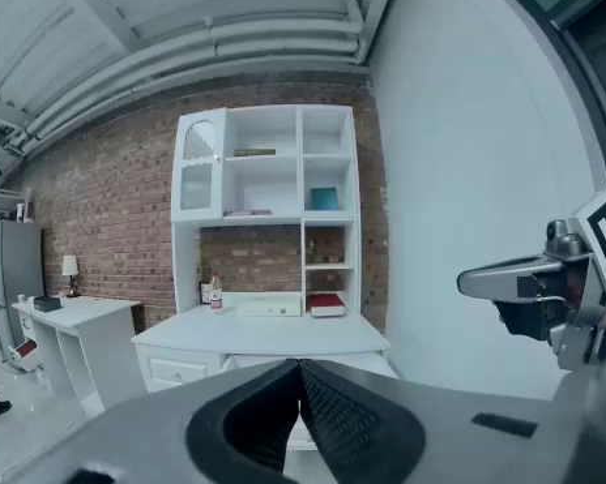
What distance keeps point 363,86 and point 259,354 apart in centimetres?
199.1

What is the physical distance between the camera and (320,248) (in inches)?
50.96

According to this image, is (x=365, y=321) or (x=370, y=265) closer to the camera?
(x=365, y=321)

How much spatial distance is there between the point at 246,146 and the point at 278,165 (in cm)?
35.2

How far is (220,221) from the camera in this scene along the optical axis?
3.385 feet

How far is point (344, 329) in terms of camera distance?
0.774 meters

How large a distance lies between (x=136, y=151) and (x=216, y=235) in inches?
41.97

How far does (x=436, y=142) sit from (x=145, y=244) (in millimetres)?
1938

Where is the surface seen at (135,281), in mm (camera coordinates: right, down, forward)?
(-1308, 278, 1227)

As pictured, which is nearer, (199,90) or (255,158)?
(255,158)

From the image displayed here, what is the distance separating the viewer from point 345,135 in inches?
43.86

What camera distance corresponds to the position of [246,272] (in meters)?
1.264

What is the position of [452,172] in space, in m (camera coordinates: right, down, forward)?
(0.646, -0.313, 0.731)

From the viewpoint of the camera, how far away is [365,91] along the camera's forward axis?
4.623ft

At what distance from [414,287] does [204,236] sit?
53.50 inches

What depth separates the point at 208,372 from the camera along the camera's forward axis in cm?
58.8

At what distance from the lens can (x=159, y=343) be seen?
58.5 cm

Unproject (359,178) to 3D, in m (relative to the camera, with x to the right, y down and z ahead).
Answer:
(0.397, -0.453, 1.343)

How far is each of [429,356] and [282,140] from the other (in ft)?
5.061

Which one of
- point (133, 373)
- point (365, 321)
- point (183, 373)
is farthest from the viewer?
point (133, 373)

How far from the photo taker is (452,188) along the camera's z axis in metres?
0.739

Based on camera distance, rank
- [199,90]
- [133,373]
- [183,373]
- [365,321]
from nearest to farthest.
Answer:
1. [183,373]
2. [365,321]
3. [133,373]
4. [199,90]

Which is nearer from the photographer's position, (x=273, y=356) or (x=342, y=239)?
(x=273, y=356)
